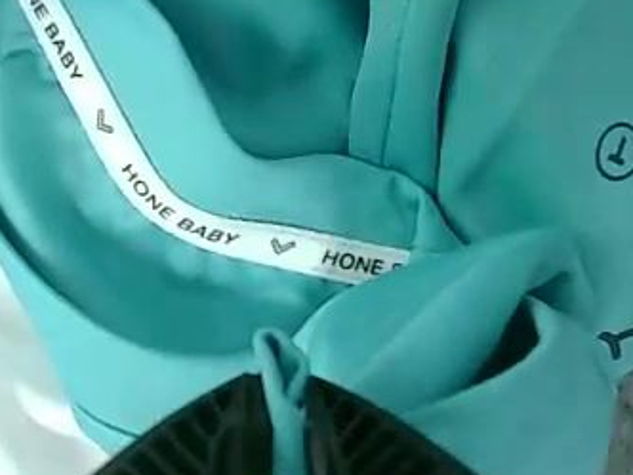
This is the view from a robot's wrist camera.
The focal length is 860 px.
In this picture, how far from the camera is the neck tape located at [180, 206]? Use a full sentence.
Seen from the camera, the neck tape located at [180, 206] lies at a depth of 16.6 cm.

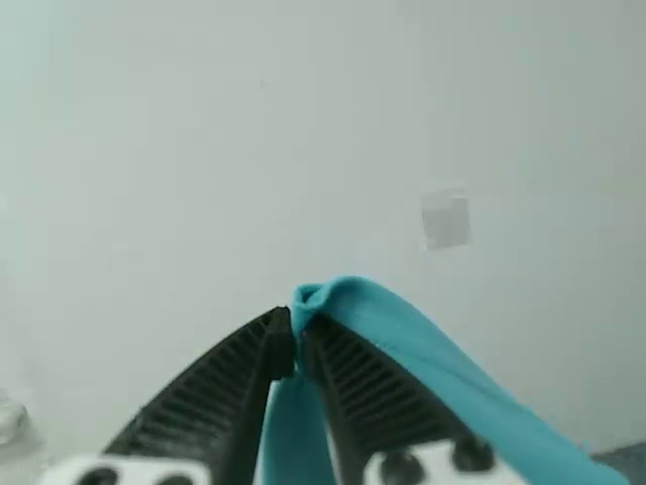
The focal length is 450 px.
In this picture, how far from the camera is the pale wall located at [303, 122]? Use a full sentence.
Seen from the camera, the pale wall located at [303, 122] lies at a depth of 53.0 cm.

